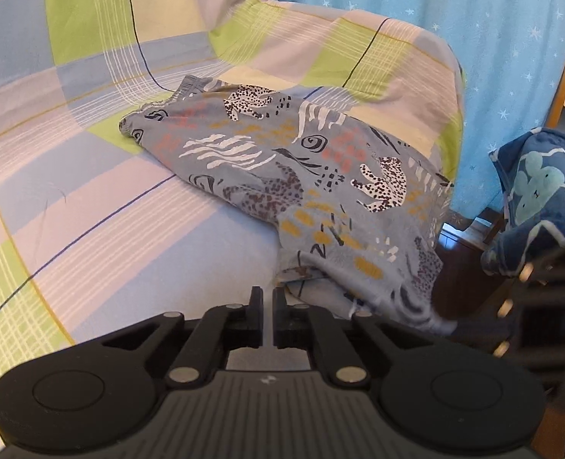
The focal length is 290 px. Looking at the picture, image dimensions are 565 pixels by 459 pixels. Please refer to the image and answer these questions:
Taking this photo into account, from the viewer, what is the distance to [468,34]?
0.439 metres

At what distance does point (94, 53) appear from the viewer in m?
0.338

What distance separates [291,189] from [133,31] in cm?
45.5

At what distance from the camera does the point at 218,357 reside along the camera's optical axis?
72 millimetres

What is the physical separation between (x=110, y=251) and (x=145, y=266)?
0.037 metres

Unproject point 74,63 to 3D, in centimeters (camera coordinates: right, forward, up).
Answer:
(-33.3, 31.2, 26.8)

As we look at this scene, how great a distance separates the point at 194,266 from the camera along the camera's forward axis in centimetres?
19.7

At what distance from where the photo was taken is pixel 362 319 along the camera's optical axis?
0.089 m

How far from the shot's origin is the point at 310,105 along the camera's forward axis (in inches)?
14.09

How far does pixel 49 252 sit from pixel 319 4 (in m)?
0.786

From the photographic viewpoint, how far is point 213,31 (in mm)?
517

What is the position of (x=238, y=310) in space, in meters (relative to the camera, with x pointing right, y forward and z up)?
(-0.016, 0.100, -0.029)

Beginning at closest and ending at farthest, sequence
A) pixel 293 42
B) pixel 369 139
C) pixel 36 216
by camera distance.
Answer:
pixel 36 216 < pixel 369 139 < pixel 293 42

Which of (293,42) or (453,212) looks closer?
(293,42)

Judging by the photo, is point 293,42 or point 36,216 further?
point 293,42

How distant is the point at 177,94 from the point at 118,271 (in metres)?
0.269

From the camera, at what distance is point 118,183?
0.253 meters

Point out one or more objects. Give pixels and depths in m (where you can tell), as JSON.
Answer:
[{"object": "light blue star-print curtain", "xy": [503, 57]}, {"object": "grey-blue patterned garment", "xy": [293, 164], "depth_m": 0.267}, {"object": "checked sheet", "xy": [82, 195], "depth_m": 0.236}]
